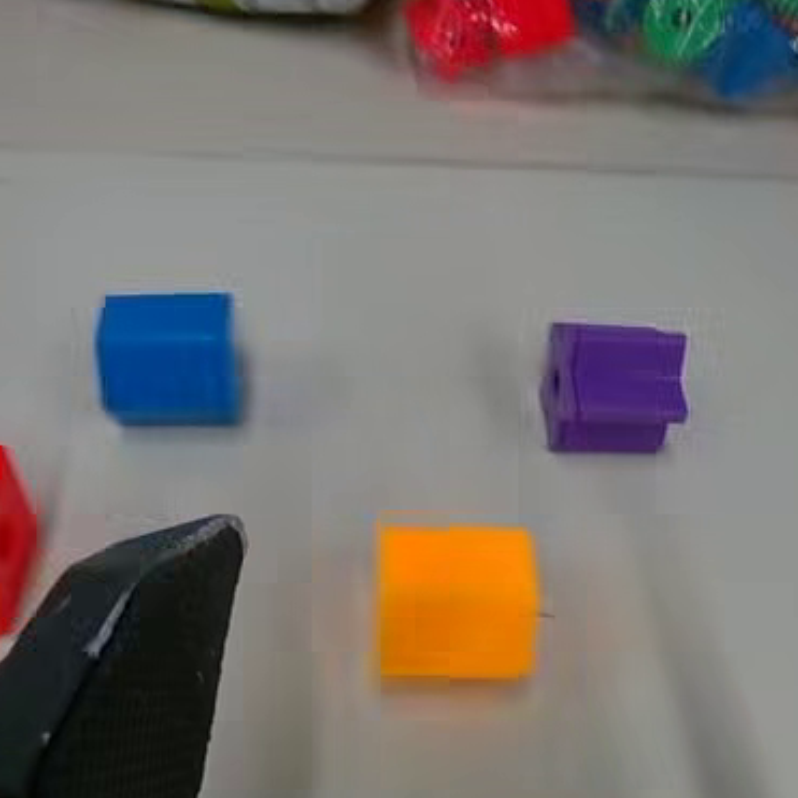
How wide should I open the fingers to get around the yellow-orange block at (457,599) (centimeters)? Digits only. 3.1
